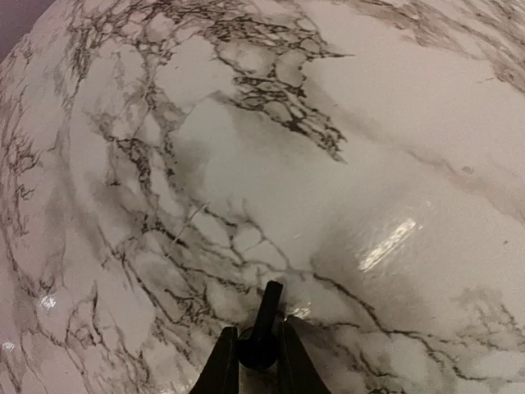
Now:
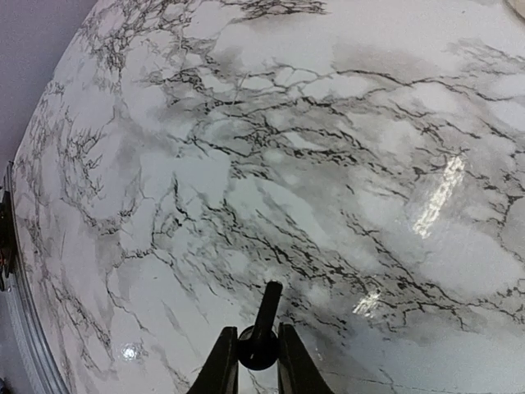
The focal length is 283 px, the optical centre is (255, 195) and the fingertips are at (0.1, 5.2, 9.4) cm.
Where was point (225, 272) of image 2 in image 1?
out of view
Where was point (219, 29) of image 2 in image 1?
[195, 99]
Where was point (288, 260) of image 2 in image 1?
out of view
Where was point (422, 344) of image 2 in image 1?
out of view
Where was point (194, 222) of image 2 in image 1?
[108, 352]
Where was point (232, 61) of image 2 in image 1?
[193, 170]
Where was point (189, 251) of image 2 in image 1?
[100, 374]
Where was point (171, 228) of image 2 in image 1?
[85, 340]
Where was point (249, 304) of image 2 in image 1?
out of view
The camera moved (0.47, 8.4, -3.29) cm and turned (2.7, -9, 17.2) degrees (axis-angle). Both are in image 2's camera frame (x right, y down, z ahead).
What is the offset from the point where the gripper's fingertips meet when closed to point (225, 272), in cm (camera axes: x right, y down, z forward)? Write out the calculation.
In image 1: out of view, so can't triangulate
Depth ≈ 13.3 cm
Right of the camera = (x − centre x) × depth ÷ focal length = (225 − 255) × 13.3 ÷ 283 = -1.4 cm
Down from the camera = (y − centre y) × depth ÷ focal length = (272 − 195) × 13.3 ÷ 283 = 3.6 cm
From the fingertips = (right, down, depth) − fingertips = (-1.4, 3.6, 13.3) − (0.1, 5.2, 9.4) = (-1.5, -1.6, 3.9) cm
Would closing now pinch that exact spot? no
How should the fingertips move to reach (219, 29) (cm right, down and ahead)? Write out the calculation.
In image 1: (195, 99)
Lens distortion: too large to triangulate
Depth ≈ 18.0 cm
Right of the camera ≈ -2.6 cm
Down from the camera ≈ -11.9 cm
From the fingertips = (right, down, depth) − fingertips = (-2.6, -11.9, 18.0) − (0.1, 5.2, 9.4) = (-2.7, -17.1, 8.6) cm
Would closing now pinch that exact spot? no
